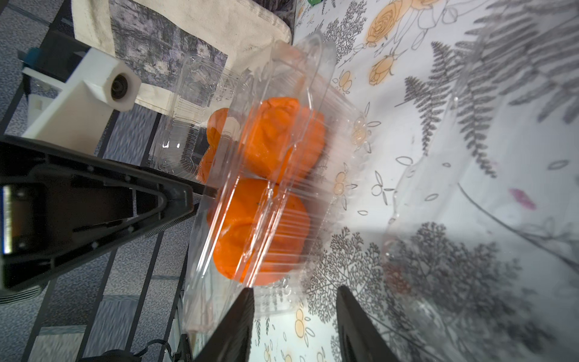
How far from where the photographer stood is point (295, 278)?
165 mm

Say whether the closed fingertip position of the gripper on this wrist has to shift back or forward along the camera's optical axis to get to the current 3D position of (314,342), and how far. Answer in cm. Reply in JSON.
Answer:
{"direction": "forward", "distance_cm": 3.6}

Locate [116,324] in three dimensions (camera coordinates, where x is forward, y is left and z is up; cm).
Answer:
(51.3, 44.5, -33.6)

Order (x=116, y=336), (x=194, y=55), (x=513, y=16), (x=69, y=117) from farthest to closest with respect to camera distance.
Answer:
(x=116, y=336) > (x=194, y=55) > (x=69, y=117) > (x=513, y=16)

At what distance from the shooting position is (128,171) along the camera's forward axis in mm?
109

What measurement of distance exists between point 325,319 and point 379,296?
0.04m

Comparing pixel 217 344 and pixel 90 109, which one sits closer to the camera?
pixel 217 344

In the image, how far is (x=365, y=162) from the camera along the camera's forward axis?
13.3 cm

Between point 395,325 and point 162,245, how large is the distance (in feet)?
2.15

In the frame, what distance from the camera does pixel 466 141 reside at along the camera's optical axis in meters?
0.09

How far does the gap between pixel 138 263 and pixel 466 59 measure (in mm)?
722

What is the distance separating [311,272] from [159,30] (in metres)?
0.41

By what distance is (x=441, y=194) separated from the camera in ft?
0.30

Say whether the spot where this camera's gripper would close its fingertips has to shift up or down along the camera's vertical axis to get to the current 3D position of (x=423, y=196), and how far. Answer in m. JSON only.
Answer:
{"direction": "up", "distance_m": 0.044}

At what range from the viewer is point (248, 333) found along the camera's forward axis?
3.38 inches

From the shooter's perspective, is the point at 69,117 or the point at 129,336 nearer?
the point at 69,117

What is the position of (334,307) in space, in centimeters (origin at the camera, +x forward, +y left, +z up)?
(12.5, -2.7, -7.2)

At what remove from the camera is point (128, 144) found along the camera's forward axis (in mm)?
563

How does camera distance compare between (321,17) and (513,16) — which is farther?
(321,17)

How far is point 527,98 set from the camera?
0.248 feet

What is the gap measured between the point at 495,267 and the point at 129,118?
2.465 ft

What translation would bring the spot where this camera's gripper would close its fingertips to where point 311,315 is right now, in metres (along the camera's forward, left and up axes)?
(0.044, -0.013, -0.035)

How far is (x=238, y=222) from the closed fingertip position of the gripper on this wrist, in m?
0.05

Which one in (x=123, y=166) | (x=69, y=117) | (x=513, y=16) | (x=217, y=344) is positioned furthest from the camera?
(x=69, y=117)

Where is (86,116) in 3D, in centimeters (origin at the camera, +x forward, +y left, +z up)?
(14.9, 15.1, 4.5)

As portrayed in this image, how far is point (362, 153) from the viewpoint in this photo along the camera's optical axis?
0.449ft
